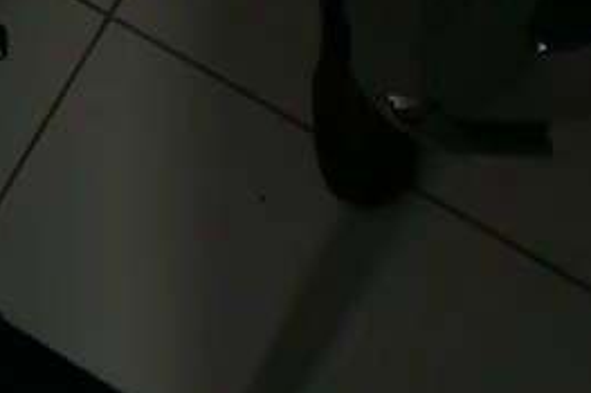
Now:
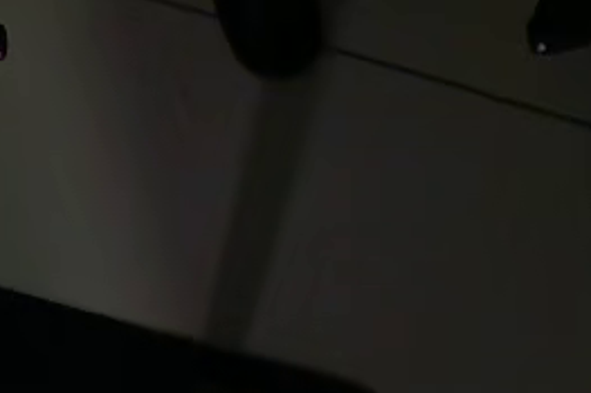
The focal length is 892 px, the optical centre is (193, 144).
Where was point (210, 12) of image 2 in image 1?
[307, 126]
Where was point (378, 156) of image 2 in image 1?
[443, 312]
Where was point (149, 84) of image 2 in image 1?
[230, 181]
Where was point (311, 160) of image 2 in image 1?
[372, 298]
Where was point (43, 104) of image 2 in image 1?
[124, 174]
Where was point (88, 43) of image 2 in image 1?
[182, 127]
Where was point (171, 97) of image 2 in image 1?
[248, 199]
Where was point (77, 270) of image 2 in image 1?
[113, 344]
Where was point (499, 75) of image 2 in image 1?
out of view
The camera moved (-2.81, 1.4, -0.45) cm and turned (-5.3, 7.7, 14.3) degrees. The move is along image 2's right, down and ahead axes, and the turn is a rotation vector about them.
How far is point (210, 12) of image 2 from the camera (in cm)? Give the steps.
Match in image 1: (307, 126)
Lens distortion: small
With the camera's turn undone = (307, 126) rotated by (5.3, -7.7, -14.3) degrees = (170, 31)
Parallax in x = 170 − 210 = -40 px
Pixels from centre = 170 − 193 = -23 px
Depth = (focal length × move right − pixels from centre × move ahead) / parallax = (892 × (-2.81) − (-23) × (-0.45)) / (-40) = (-2506.52 − 10.35) / (-40) = -2516.87 / (-40) = 62.9 cm
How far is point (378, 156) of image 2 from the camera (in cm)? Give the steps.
Match in image 1: (443, 312)
Lens distortion: small
With the camera's turn undone = (443, 312) rotated by (5.3, -7.7, -14.3) degrees = (339, 175)
Parallax in x = 339 − 378 = -39 px
Pixels from centre = 339 − 193 = 146 px
Depth = (focal length × move right − pixels from centre × move ahead) / parallax = (892 × (-2.81) − 146 × (-0.45)) / (-39) = (-2506.52 − (-65.7)) / (-39) = -2440.82 / (-39) = 62.6 cm
